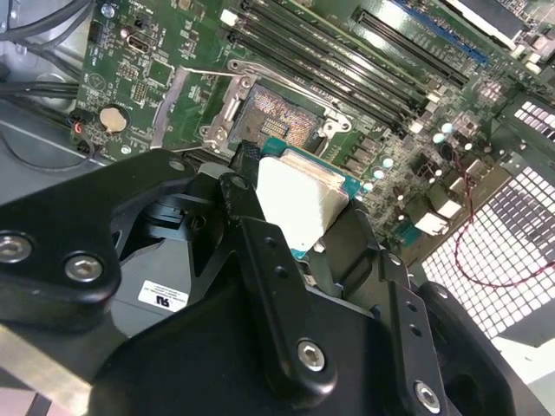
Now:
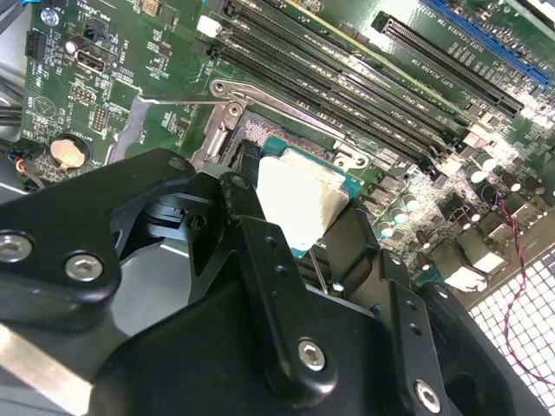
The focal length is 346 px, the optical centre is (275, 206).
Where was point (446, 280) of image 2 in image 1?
[417, 225]
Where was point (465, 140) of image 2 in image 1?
[426, 108]
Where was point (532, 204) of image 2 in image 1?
[483, 161]
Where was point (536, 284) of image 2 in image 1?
[483, 222]
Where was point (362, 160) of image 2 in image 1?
[346, 125]
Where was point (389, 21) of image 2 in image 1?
[363, 13]
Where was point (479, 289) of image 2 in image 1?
[443, 232]
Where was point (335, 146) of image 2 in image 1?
[325, 114]
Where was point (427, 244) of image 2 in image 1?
[400, 196]
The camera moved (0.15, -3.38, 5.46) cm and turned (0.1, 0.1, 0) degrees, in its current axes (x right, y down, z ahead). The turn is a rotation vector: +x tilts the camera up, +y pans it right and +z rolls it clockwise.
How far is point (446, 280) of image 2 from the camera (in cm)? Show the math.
In image 1: (417, 225)
Lens distortion: small
With the camera's turn undone = (417, 225) rotated by (-0.1, -0.1, 0) degrees = (416, 226)
Parallax in y = 226 - 280 = -54 px
Pixels from centre = 226 - 206 = 20 px
Depth = (focal length * move down - pixels from centre * move ahead) / parallax = (346 * (-3.38) - 20 * 5.46) / (-54) = (-1169.48 - 109.2) / (-54) = -1278.68 / (-54) = 23.7 cm
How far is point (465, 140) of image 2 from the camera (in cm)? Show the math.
In image 1: (426, 108)
Lens distortion: small
With the camera's turn undone = (426, 108) rotated by (-0.1, -0.1, 0) degrees = (425, 109)
Parallax in x = 425 - 465 = -40 px
Pixels from centre = 425 - 275 = 150 px
Depth = (focal length * move right - pixels from centre * move ahead) / parallax = (346 * 0.15 - 150 * 5.46) / (-40) = (51.9 - 819) / (-40) = -767.1 / (-40) = 19.2 cm
